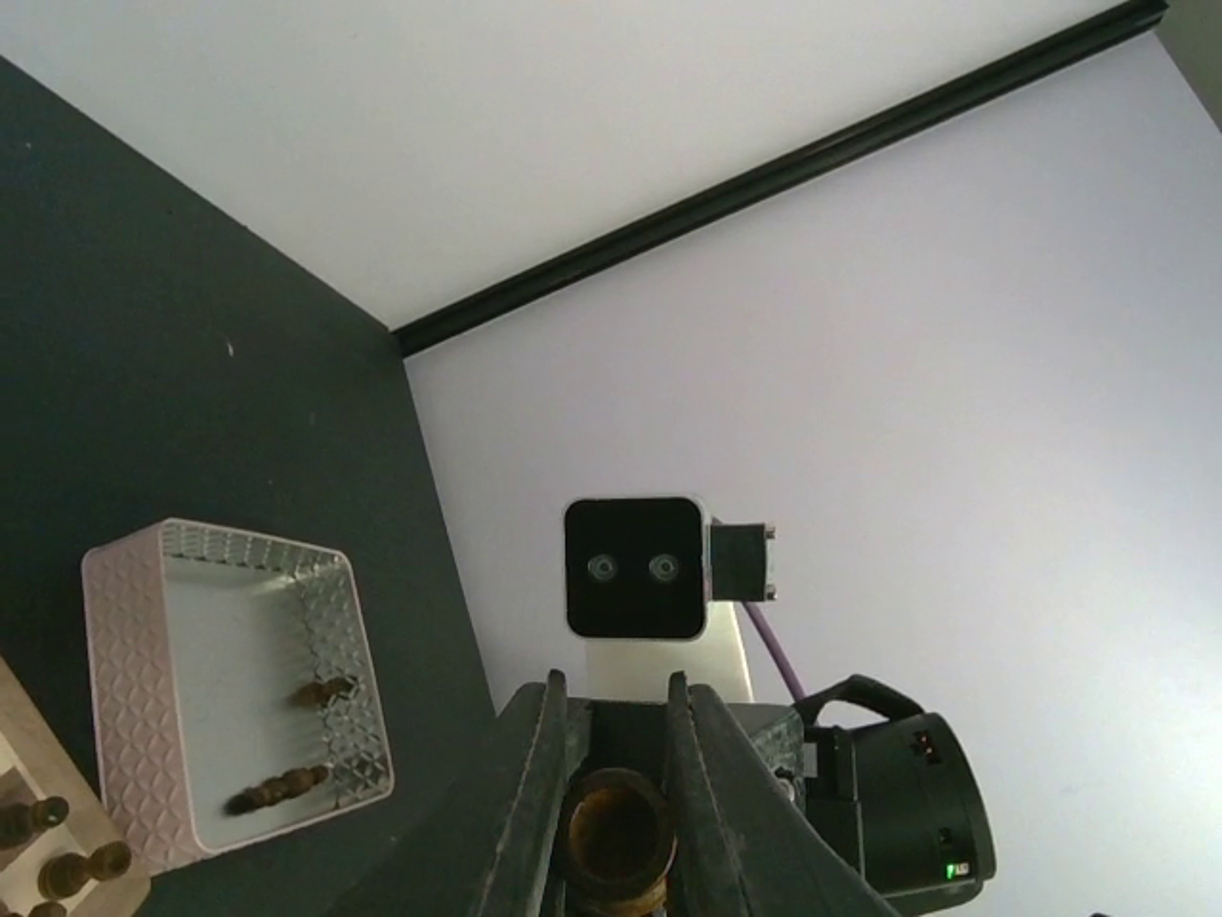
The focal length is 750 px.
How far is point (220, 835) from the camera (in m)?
0.408
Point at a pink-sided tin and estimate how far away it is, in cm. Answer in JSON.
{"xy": [134, 707], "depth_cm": 36.1}
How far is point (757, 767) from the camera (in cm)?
6.8
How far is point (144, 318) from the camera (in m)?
0.507
